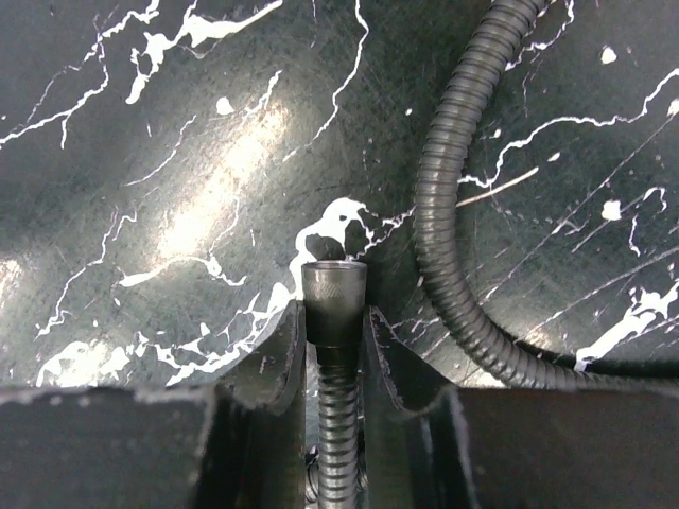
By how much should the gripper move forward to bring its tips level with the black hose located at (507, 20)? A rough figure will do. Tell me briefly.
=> The black hose located at (507, 20): 2 in.
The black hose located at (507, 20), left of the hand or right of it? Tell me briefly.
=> The answer is right.
